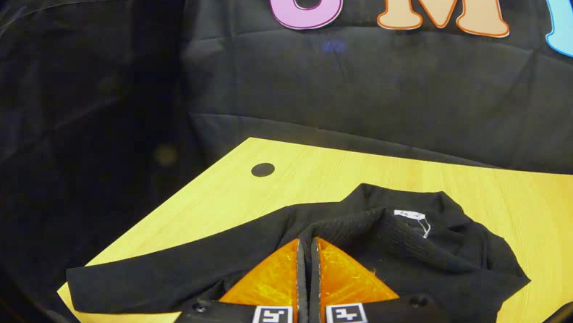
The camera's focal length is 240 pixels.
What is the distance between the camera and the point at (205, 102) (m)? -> Approximately 1.065 m
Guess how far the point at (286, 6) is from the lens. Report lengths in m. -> Approximately 0.628 m
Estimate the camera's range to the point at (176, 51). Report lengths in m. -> Approximately 0.896 m
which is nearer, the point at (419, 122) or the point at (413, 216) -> The point at (413, 216)
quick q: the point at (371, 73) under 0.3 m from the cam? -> No
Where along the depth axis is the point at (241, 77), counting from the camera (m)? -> Approximately 0.882 m
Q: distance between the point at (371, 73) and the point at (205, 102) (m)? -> Approximately 0.779 m
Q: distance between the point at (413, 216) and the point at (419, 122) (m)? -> Approximately 0.380 m
